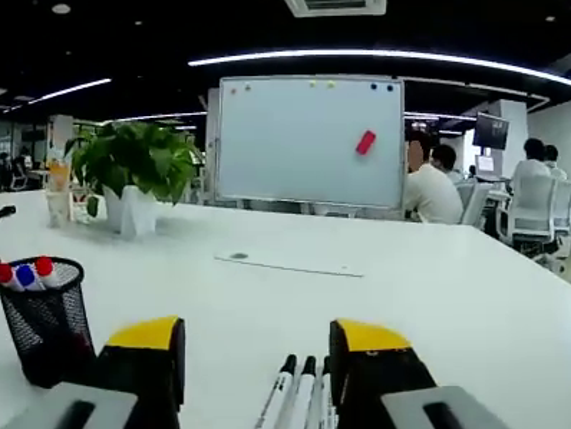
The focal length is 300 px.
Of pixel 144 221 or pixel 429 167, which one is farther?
pixel 429 167

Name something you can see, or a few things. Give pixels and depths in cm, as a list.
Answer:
- potted plant [134, 161]: 64.4 cm
- white table [454, 323]: 34.2 cm
- thin strip [283, 267]: 56.9 cm
- holder [48, 319]: 16.6 cm
- whiteboard [310, 141]: 137.4 cm

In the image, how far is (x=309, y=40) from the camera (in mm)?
3502

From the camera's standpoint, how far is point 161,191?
71.5 centimetres

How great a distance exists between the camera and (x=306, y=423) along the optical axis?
18.7 cm

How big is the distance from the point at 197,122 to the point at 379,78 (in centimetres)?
461.0

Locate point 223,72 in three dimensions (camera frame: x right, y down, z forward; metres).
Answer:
(-1.006, -2.375, 4.610)

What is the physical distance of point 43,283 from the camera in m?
0.161

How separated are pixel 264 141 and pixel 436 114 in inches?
203.93

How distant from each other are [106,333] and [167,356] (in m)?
0.281

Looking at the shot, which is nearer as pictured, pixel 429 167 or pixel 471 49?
pixel 429 167

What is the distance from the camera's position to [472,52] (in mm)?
3200

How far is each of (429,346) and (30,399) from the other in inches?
15.58

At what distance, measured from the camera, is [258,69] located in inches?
178.47

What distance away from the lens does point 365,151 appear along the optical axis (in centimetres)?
133.0

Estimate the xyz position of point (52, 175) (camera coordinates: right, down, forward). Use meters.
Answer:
(-0.711, -0.104, 0.726)

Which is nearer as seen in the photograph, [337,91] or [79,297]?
[79,297]

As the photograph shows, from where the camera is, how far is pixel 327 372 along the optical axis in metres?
0.251
